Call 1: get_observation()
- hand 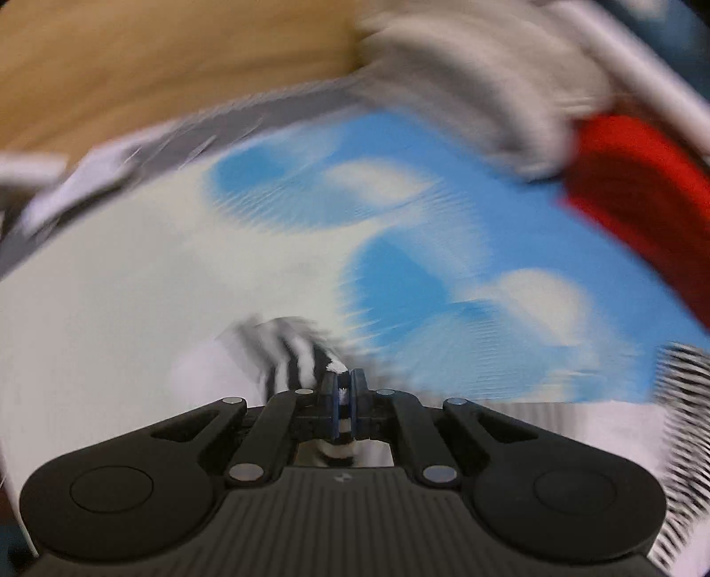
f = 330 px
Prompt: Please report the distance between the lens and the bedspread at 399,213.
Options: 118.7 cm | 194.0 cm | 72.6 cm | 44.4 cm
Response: 44.4 cm

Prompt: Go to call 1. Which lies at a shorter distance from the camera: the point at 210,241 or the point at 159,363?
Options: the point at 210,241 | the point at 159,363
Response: the point at 159,363

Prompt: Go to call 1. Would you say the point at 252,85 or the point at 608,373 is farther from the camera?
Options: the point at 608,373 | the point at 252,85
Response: the point at 252,85

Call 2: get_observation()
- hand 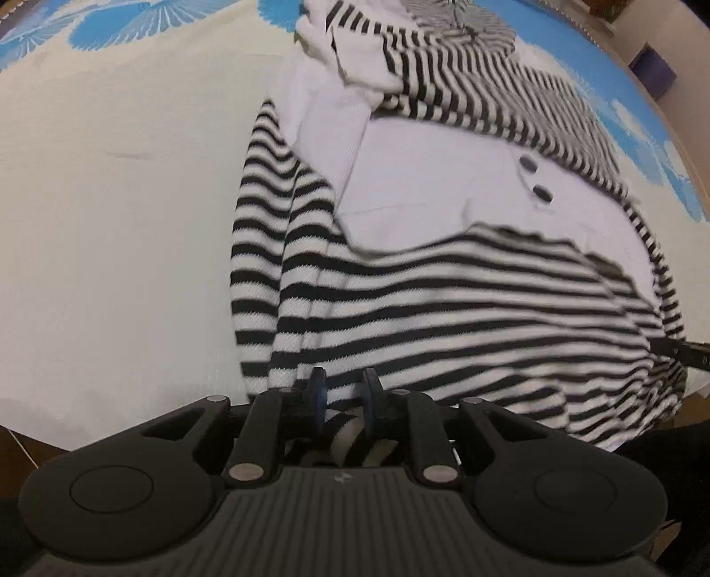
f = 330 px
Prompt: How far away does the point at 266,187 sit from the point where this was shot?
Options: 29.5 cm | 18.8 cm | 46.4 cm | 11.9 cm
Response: 18.8 cm

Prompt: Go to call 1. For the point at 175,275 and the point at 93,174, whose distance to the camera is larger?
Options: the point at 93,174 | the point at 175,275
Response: the point at 93,174

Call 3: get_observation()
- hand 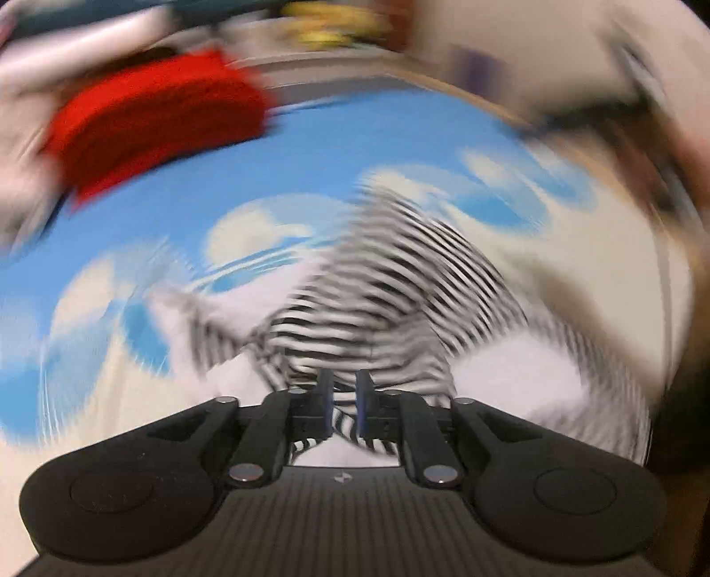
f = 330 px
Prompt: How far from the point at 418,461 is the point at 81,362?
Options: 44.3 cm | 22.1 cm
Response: 44.3 cm

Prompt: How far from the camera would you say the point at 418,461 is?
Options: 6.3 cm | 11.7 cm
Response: 6.3 cm

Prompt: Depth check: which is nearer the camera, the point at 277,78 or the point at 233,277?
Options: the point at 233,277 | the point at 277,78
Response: the point at 233,277

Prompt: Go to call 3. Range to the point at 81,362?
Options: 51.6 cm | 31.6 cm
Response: 31.6 cm

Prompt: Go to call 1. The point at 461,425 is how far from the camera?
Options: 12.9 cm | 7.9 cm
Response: 7.9 cm

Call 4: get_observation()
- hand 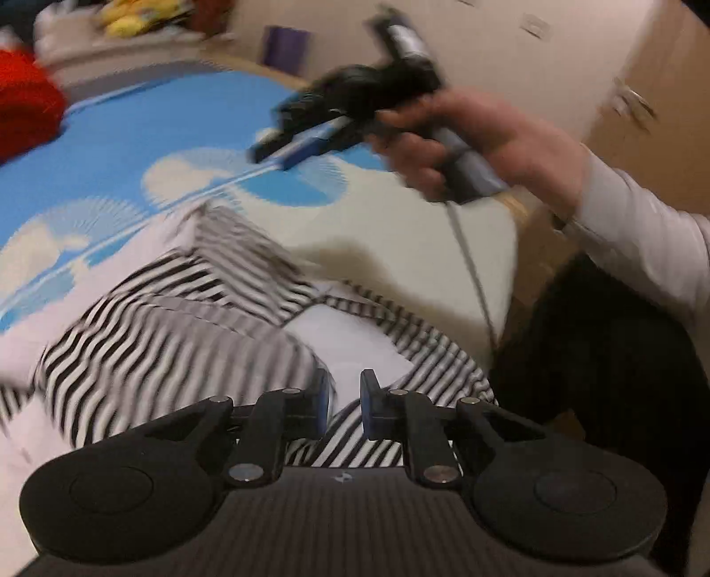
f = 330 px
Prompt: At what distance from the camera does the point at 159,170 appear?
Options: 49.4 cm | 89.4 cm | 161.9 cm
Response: 49.4 cm

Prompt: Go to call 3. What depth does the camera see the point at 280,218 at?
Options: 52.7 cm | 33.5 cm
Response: 52.7 cm

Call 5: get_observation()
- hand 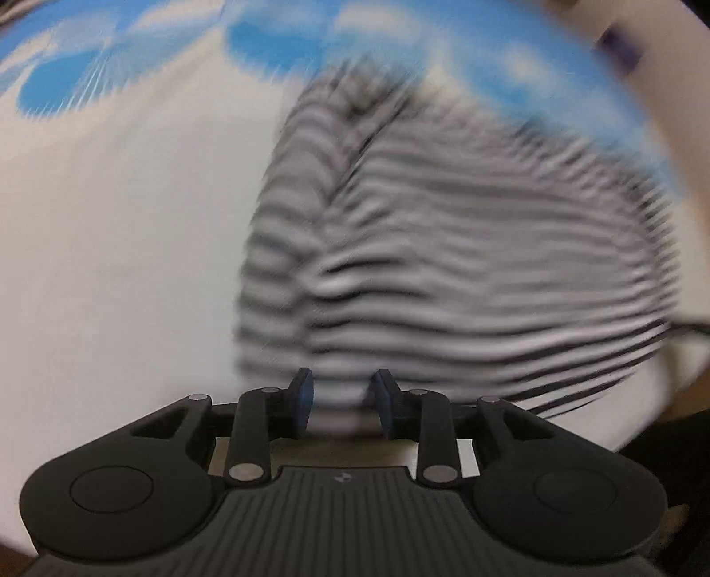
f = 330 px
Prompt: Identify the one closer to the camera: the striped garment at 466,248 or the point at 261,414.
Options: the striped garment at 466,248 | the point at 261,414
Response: the point at 261,414

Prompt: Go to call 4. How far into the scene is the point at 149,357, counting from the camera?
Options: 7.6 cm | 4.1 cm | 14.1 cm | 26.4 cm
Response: 26.4 cm

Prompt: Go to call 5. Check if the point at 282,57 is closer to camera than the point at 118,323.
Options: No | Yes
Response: No

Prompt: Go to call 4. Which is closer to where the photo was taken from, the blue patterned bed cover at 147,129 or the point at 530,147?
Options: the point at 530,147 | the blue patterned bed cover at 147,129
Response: the point at 530,147

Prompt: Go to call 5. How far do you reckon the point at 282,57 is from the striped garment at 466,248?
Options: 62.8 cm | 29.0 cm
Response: 29.0 cm

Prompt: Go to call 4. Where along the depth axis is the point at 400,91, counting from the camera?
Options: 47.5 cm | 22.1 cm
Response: 22.1 cm

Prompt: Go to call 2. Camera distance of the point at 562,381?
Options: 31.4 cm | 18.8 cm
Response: 18.8 cm

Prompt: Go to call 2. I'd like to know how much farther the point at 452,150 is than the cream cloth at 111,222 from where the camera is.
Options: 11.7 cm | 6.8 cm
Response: 6.8 cm

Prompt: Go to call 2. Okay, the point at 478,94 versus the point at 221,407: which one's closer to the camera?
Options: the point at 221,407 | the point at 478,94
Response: the point at 221,407

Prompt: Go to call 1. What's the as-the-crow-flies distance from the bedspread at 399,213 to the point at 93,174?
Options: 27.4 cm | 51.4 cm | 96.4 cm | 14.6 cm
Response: 51.4 cm

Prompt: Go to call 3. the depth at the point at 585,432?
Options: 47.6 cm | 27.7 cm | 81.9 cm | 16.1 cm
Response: 27.7 cm

